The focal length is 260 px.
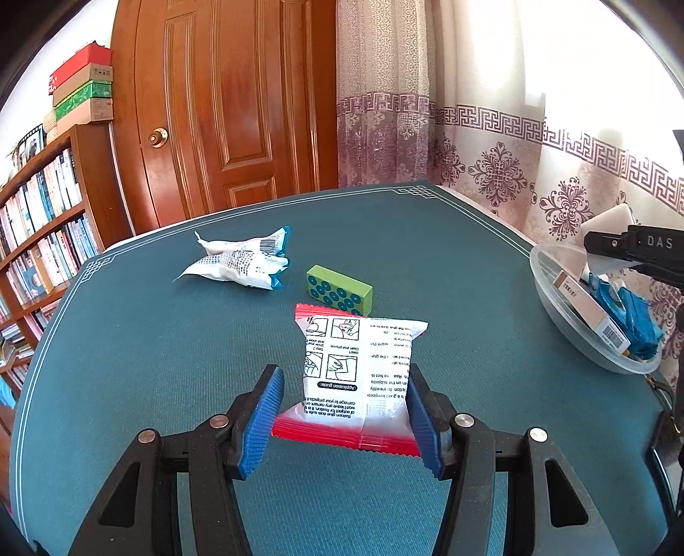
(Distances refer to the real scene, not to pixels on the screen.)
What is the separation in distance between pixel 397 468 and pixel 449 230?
0.328 meters

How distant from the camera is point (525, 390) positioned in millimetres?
162

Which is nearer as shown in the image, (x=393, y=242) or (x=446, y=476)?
(x=446, y=476)

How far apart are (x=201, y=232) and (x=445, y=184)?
1.739 feet

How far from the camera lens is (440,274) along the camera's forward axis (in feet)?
0.901

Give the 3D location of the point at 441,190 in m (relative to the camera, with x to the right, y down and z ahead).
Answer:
(0.207, -0.234, 0.499)

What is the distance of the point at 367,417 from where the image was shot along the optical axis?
0.094m

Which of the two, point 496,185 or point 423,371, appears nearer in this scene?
point 423,371

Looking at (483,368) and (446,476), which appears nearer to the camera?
(446,476)

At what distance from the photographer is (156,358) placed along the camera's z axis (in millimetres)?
189

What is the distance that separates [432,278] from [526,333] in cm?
11.5

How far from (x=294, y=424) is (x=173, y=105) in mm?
1010

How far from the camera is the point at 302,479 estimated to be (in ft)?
0.419

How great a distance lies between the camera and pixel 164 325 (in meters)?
0.219

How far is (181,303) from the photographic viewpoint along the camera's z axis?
244 mm

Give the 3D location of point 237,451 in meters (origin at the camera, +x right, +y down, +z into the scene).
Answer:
(-0.032, 0.045, 0.065)

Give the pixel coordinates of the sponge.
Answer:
(606, 223)

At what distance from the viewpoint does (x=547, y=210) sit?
0.305 m

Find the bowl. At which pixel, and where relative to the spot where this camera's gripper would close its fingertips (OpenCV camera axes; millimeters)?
(551, 294), offset (197, -40, 62)

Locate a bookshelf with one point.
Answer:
(38, 223)

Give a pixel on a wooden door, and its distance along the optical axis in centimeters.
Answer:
(231, 107), 65.1 centimeters
